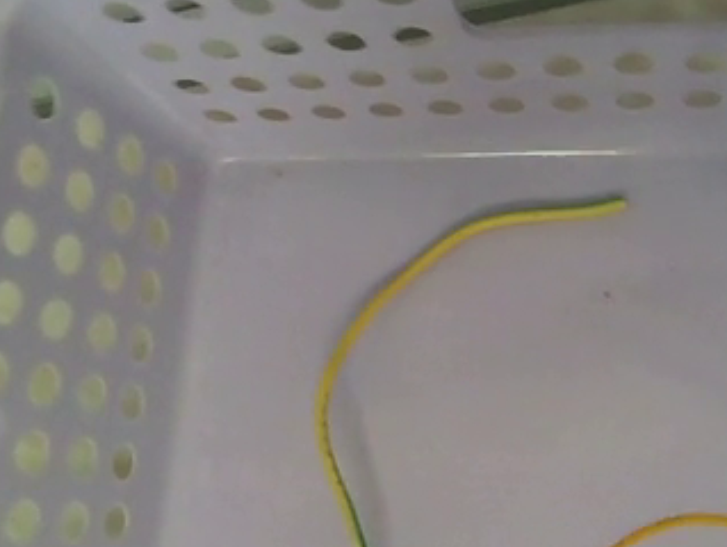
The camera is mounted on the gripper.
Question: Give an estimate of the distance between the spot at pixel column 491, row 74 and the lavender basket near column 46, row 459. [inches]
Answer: 5.1 in

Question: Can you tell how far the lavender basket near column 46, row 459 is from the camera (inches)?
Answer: 7.8 in

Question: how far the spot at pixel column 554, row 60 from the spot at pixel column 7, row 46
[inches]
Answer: 4.4 in

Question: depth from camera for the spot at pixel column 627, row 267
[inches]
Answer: 8.5 in

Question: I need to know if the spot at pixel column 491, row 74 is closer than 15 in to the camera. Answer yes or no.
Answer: yes

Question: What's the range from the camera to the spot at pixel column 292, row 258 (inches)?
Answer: 9.6 in

